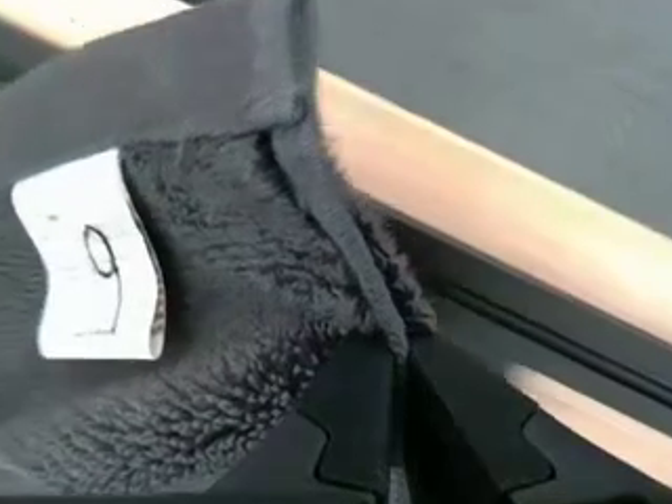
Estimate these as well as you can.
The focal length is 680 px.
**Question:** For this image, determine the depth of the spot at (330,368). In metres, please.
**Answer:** 0.085

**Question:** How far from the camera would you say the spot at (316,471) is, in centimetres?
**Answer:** 6.1

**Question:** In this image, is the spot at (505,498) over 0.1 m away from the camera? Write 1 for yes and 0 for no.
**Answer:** 0

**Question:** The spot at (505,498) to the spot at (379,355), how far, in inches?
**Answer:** 1.3

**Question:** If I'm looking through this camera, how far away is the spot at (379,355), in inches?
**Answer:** 3.5

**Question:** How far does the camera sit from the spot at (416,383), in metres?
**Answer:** 0.086

